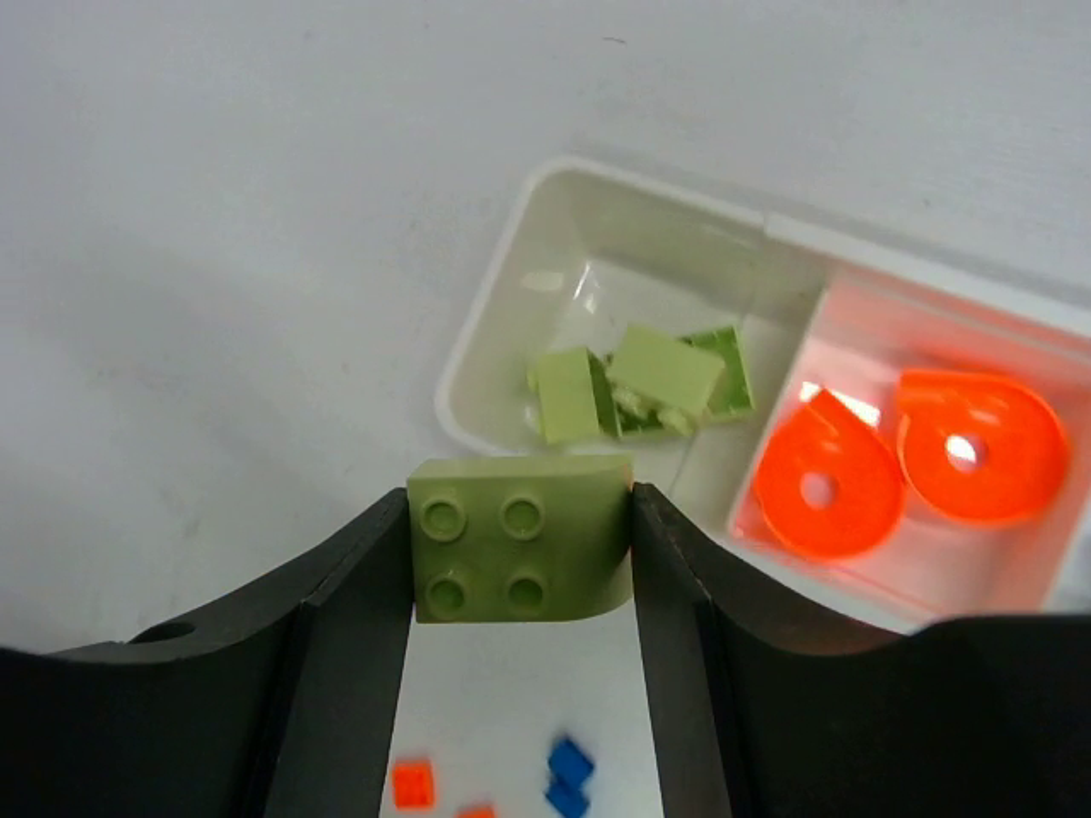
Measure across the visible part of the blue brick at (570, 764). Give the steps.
Real span ≈ 1.6 cm
Opposite edges: (554, 748), (585, 779)
Apparent span = √((585 − 554)² + (779 − 748)²) = 44 px
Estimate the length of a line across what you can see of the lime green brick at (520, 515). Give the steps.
Real span ≈ 3.2 cm
Opposite edges: (519, 457), (522, 619)
Apparent span = √((522 − 519)² + (619 − 457)²) = 162 px
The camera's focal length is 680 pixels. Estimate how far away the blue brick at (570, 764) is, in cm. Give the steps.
Distance from the camera = focal length × real span ÷ apparent span = 680 × 1.6 ÷ 44 = 24.7 cm
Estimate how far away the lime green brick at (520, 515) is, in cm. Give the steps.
Distance from the camera = focal length × real span ÷ apparent span = 680 × 3.2 ÷ 162 = 13.4 cm
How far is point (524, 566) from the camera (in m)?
0.131
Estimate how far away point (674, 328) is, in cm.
25.9
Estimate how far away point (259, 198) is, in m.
0.318
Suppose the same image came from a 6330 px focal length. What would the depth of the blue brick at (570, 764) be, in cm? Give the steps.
Distance from the camera = focal length × real span ÷ apparent span = 6330 × 1.6 ÷ 44 = 230.2 cm
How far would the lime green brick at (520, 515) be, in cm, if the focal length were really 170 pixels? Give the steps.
Distance from the camera = focal length × real span ÷ apparent span = 170 × 3.2 ÷ 162 = 3.4 cm
